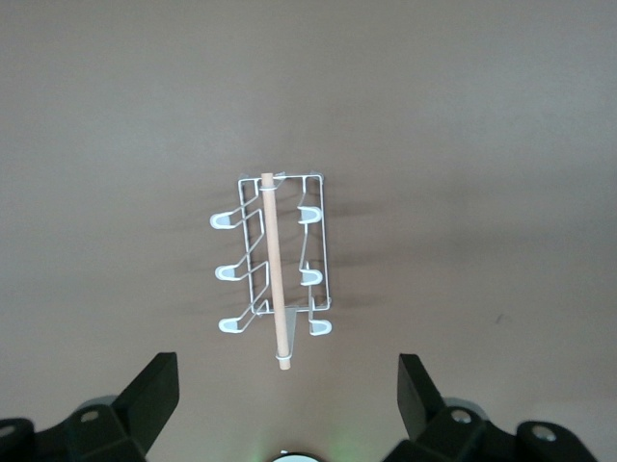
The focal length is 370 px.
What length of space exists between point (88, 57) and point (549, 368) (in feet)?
3.060

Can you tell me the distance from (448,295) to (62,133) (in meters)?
0.690

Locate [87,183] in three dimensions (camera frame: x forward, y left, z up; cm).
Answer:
(60.7, 36.7, 8.5)

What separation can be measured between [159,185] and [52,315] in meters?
0.312

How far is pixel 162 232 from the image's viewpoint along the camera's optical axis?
0.623 m

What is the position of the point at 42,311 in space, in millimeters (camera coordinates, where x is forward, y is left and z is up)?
(655, 475, -135)

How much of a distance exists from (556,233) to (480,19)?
1.184ft

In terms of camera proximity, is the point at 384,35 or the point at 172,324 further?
the point at 172,324

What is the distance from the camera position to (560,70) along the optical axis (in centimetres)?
56.3

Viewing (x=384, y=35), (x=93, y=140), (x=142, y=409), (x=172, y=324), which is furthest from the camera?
(x=172, y=324)

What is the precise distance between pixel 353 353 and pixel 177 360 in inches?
12.49

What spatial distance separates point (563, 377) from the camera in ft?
2.211

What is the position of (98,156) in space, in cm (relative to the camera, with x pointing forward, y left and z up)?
(59.7, 34.3, 12.7)

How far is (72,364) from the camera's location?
67.7 centimetres

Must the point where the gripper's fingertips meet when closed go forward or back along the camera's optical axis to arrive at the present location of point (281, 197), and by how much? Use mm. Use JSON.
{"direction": "forward", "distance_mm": 444}

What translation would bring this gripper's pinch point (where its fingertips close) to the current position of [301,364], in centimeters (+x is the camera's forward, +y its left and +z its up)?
(50.9, 0.8, -17.1)

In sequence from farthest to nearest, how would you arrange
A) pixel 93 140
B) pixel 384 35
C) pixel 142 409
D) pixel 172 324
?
pixel 172 324 > pixel 93 140 > pixel 384 35 > pixel 142 409

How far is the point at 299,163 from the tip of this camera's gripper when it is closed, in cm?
46.7

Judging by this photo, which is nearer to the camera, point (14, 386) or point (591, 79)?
point (591, 79)

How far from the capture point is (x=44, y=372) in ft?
2.233

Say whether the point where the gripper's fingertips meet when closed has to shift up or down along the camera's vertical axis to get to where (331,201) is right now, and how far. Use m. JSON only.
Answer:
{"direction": "up", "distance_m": 0.117}

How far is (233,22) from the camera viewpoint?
1.816ft

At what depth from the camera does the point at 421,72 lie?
0.566m

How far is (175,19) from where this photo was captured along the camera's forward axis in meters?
0.553

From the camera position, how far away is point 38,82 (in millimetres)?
574

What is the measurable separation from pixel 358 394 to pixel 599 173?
0.551m
